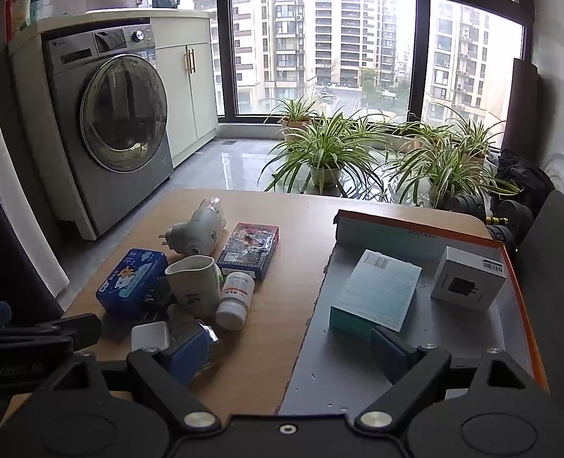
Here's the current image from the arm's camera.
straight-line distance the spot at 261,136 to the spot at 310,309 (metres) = 1.79
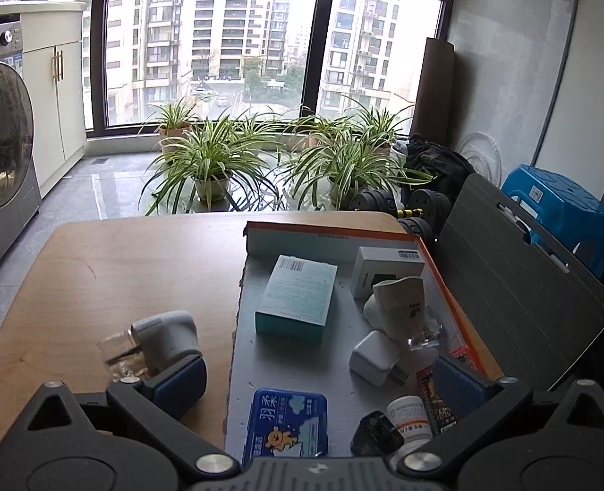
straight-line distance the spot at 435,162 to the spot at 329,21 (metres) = 0.98
